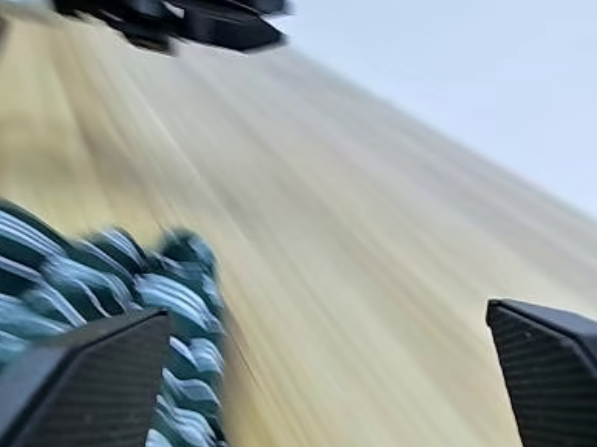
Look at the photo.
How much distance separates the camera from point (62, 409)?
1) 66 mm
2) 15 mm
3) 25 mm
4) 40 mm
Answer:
1)
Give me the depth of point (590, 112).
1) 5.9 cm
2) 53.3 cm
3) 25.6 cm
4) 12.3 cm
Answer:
2)
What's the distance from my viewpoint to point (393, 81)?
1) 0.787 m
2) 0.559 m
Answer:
1)
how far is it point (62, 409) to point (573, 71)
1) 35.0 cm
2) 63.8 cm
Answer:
2)
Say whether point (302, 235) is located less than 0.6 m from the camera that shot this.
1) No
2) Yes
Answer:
2)
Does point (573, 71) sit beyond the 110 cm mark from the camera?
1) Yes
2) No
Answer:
2)
